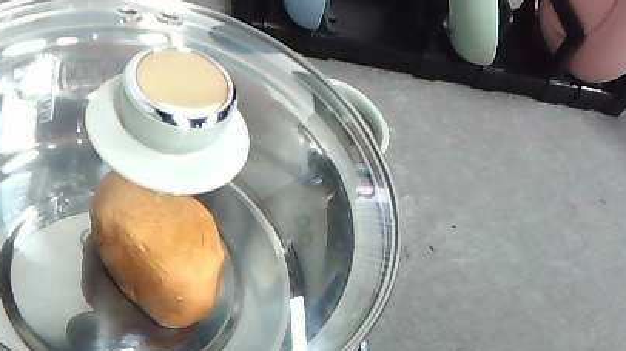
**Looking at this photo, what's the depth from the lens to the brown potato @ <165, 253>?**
347 millimeters.

